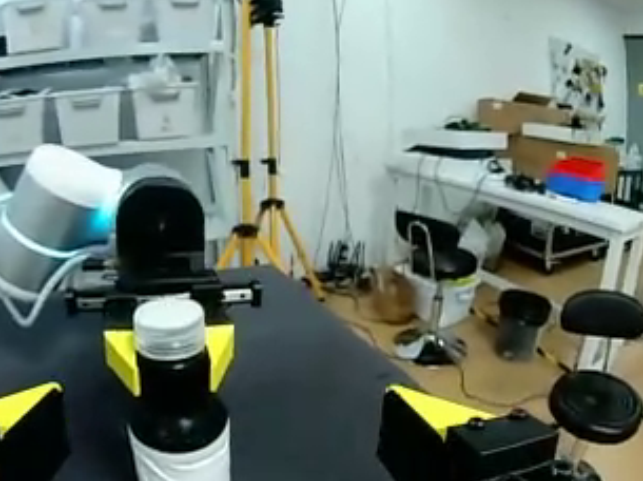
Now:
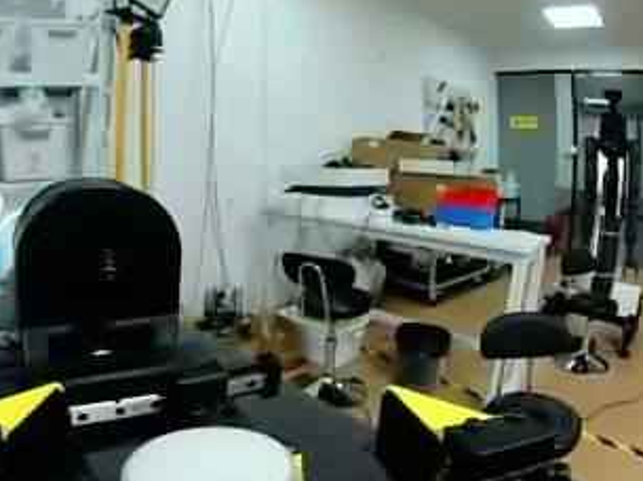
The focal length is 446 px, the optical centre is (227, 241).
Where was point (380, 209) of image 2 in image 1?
[494, 174]
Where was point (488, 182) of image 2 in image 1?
[604, 153]
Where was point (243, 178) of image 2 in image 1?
[369, 135]
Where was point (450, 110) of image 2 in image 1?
[577, 74]
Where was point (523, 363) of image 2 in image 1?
[618, 345]
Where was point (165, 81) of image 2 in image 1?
[290, 43]
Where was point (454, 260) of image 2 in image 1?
[569, 231]
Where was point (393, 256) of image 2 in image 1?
[514, 221]
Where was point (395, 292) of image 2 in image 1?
[513, 257]
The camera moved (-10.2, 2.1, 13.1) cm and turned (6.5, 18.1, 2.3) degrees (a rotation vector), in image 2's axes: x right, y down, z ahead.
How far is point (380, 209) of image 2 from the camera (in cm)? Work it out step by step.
Same point in image 1: (494, 174)
Lens distortion: too large to triangulate
Estimated depth ≈ 209.0 cm
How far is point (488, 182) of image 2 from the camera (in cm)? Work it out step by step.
Same point in image 1: (604, 153)
Lens distortion: too large to triangulate
Estimated depth ≈ 288.3 cm
